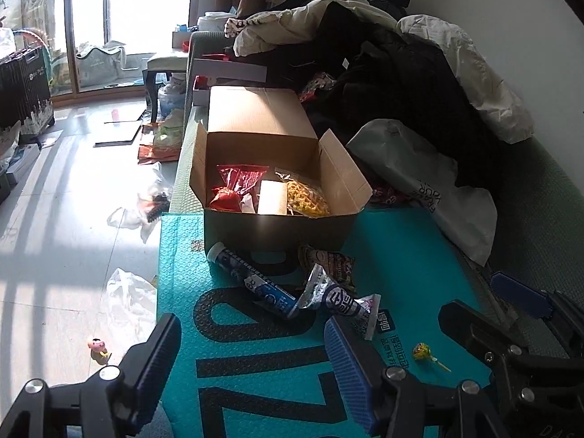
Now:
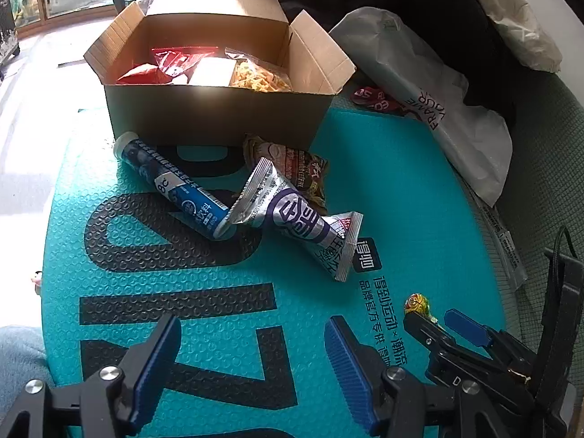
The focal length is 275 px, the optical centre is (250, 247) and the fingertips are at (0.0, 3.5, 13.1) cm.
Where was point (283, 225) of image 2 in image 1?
[332, 308]
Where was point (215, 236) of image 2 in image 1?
[288, 317]
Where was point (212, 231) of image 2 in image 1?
[287, 314]
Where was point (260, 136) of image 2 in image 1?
[309, 244]
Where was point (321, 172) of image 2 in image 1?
[351, 267]
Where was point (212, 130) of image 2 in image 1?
[276, 241]
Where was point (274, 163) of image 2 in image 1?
[322, 266]
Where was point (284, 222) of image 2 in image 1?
[332, 306]
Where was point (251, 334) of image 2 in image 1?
[315, 377]
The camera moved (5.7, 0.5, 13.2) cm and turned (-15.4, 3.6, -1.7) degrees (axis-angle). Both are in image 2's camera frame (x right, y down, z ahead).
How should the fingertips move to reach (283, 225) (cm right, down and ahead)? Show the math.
Same point in image 1: (332, 308)
Lens distortion: too large to triangulate
Depth ≈ 22.4 cm
Right of the camera = (x − centre x) × depth ÷ focal length = (283 − 250) × 22.4 ÷ 275 = 2.7 cm
Down from the camera = (y − centre y) × depth ÷ focal length = (225 − 247) × 22.4 ÷ 275 = -1.8 cm
From the fingertips = (right, down, depth) − fingertips = (2.7, -1.8, 22.4) − (0.0, 3.5, 13.1) = (2.7, -5.3, 9.3) cm
Between the fingers? no
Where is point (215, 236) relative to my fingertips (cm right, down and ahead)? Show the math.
Same point in image 1: (288, 317)
Lens distortion: small
Without the rotation = (288, 317) rotated by (15.4, -3.6, 1.7) degrees = (269, 242)
Parallax in x = 269 − 215 = 54 px
Pixels from centre = 269 − 250 = 19 px
Depth = (focal length × move right − pixels from centre × move ahead) ÷ parallax = (275 × 5.7 − 19 × 13.2) ÷ 54 = (1567.5 − 250.8) ÷ 54 = 1316.7 ÷ 54 = 24.4 cm
Right of the camera = (x − centre x) × depth ÷ focal length = (215 − 250) × 24.4 ÷ 275 = -3.1 cm
Down from the camera = (y − centre y) × depth ÷ focal length = (236 − 247) × 24.4 ÷ 275 = -1.0 cm
From the fingertips = (right, down, depth) − fingertips = (-3.1, -1.0, 24.4) − (0.0, 3.5, 13.1) = (-3.1, -4.5, 11.3) cm
Between the fingers? no
